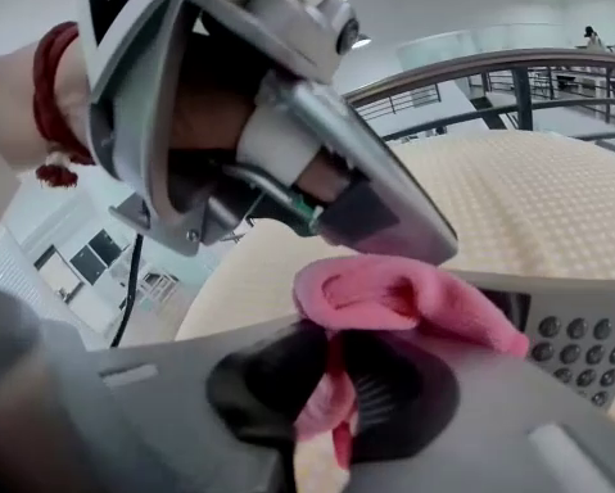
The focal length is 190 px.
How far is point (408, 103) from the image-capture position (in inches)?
201.07

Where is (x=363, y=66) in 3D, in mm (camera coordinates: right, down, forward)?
(1658, -5850, 4483)

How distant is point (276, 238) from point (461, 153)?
0.546 m

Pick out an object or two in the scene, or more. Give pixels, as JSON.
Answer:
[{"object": "crumpled pink cloth", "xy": [405, 299]}]

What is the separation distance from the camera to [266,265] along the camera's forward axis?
1.429 feet

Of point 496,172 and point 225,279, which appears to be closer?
point 496,172

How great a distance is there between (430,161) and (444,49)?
7.889 meters

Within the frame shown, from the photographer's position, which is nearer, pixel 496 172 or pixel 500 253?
pixel 500 253

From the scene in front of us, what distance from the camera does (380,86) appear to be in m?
0.586

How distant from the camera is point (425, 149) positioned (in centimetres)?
48.9

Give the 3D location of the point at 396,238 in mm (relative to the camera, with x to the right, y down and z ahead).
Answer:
(49, -4, 100)

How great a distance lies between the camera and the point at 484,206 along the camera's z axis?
9.17 inches

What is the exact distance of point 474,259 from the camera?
0.633ft

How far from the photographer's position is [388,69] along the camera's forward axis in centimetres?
444.2

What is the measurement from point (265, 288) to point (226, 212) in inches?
11.18

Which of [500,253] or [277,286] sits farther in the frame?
[277,286]

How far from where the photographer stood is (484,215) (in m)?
0.223

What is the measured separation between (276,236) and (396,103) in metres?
7.503
